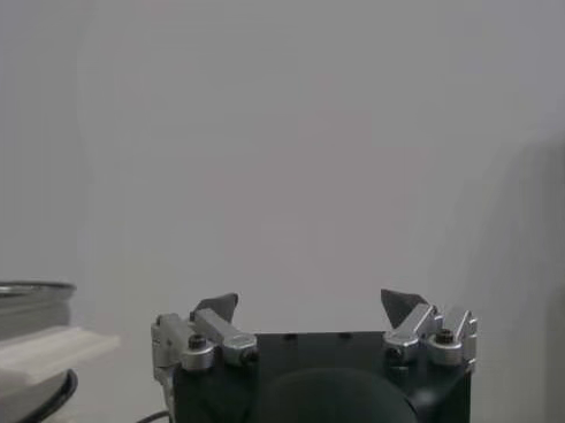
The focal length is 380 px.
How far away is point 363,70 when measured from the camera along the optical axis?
23.59 inches

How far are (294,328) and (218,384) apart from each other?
0.429m

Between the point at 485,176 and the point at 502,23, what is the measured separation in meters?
0.267

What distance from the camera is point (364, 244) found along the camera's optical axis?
0.564 metres

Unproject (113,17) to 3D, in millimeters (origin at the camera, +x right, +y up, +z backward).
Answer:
(-258, 296, -594)

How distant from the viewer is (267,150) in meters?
0.578

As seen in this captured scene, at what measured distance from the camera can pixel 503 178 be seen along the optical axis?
583 millimetres

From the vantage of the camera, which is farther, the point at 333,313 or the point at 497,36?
the point at 497,36

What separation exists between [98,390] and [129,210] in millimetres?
254

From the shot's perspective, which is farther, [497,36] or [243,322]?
[497,36]

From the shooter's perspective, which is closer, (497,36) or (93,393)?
(93,393)

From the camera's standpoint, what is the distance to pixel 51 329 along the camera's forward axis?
9.65 inches

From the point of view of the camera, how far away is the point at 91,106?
1.899 ft

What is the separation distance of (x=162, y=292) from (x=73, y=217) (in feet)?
0.559

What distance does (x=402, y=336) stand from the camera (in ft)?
0.508

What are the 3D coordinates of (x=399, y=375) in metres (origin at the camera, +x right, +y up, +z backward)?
(0.044, -0.062, -0.139)

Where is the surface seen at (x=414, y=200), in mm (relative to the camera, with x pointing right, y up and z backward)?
(204, 17, -574)

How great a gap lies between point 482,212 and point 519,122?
0.543 feet

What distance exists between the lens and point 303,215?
1.863 ft

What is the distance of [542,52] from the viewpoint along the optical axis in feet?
2.020

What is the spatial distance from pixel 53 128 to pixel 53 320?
1.390 ft
